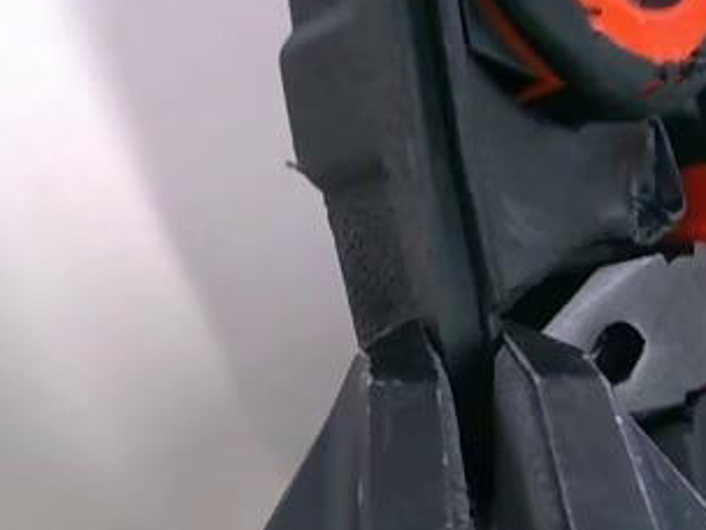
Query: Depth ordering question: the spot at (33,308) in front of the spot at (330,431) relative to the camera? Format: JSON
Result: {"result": false}
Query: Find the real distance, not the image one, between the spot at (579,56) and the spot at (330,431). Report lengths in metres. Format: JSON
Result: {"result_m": 0.053}
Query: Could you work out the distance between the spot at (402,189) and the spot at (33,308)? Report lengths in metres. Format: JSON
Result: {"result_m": 0.056}
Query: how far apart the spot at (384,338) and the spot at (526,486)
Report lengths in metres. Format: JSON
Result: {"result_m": 0.026}
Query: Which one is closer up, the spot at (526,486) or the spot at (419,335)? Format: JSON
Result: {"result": "spot at (526,486)"}
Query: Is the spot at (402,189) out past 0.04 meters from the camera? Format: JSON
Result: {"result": true}
